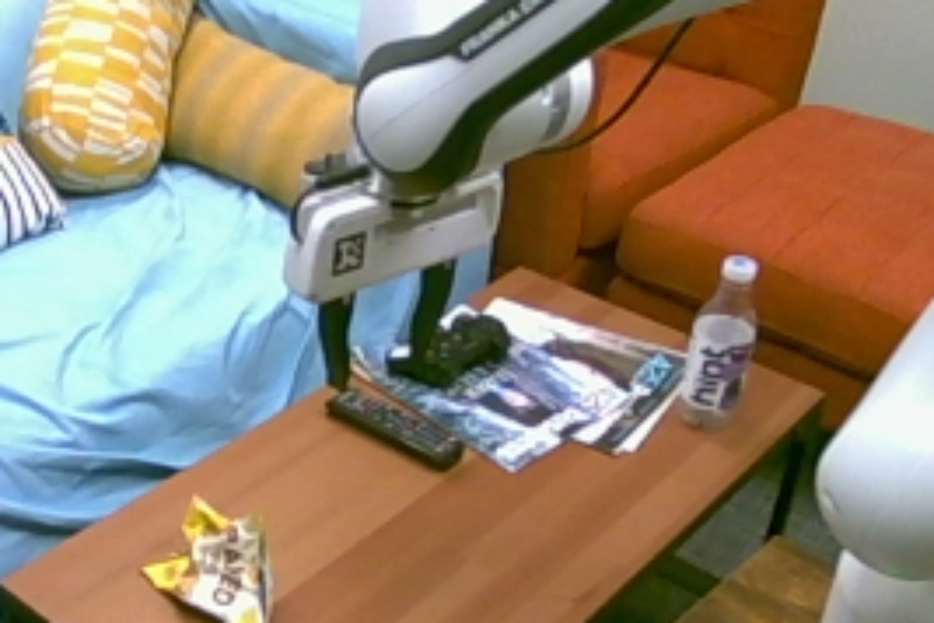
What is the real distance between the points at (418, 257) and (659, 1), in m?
0.355
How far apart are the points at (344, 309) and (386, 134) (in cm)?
22.3
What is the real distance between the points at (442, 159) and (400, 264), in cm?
21.8
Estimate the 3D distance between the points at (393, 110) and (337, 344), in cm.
26.6
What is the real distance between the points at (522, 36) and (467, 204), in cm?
30.0
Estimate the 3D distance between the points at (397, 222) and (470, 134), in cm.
21.0
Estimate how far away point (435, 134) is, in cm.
86.3
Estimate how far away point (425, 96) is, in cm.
85.7
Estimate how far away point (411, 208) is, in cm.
104.4
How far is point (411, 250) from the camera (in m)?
1.084
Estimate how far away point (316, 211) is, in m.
1.014
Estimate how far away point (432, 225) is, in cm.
108.6
